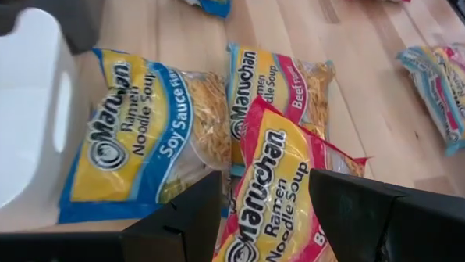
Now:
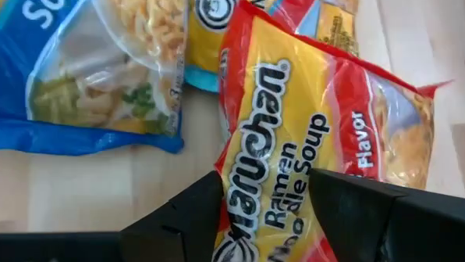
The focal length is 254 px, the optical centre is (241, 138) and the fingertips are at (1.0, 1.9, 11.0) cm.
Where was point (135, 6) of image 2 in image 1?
[207, 139]
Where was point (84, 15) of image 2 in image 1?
[186, 147]
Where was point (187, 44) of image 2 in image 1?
[231, 152]
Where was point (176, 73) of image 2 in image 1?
[228, 168]
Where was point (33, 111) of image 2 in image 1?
[159, 198]
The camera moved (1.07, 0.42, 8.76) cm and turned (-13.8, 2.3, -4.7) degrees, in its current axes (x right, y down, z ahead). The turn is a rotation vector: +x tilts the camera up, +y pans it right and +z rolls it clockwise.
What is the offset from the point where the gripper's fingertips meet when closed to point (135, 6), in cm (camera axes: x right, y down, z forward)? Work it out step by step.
In image 1: (207, 139)
Lens distortion: small
Corrected for the turn = (207, 139) rotated by (13.8, -2.3, 4.7) degrees = (198, 73)
Shift in y = 73 − 6 = 67 px
Pixels from centre = 73 − 138 = -65 px
Depth = (focal length × move down − pixels from centre × move ahead) / shift = (254 × 0.42 − (-65) × 8.76) / 67 = (106.68 − (-569.4)) / 67 = 676.08 / 67 = 10.1 cm
Right of the camera = (x − centre x) × depth / focal length = (135 − 241) × 10.1 / 254 = -4.2 cm
Down from the camera = (y − centre y) × depth / focal length = (6 − 138) × 10.1 / 254 = -5.2 cm
From the fingertips = (right, down, depth) − fingertips = (-4.2, -5.2, 10.1) − (1.0, 1.9, 11.0) = (-5.2, -7.1, -0.9) cm
Between the fingers? no
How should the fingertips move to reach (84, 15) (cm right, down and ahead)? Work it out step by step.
In image 1: (186, 147)
Lens distortion: small
Corrected for the turn = (186, 147) rotated by (13.8, -2.3, 4.7) degrees = (176, 80)
Shift in x = 176 − 84 = 92 px
Pixels from centre = 176 − 241 = -65 px
Depth = (focal length × move right − pixels from centre × move ahead) / shift = (254 × 1.07 − (-65) × 8.76) / 92 = (271.78 − (-569.4)) / 92 = 841.18 / 92 = 9.1 cm
Right of the camera = (x − centre x) × depth / focal length = (84 − 241) × 9.1 / 254 = -5.6 cm
Down from the camera = (y − centre y) × depth / focal length = (15 − 138) × 9.1 / 254 = -4.4 cm
From the fingertips = (right, down, depth) − fingertips = (-5.6, -4.4, 9.1) − (1.0, 1.9, 11.0) = (-6.6, -6.3, -1.9) cm
Between the fingers? no
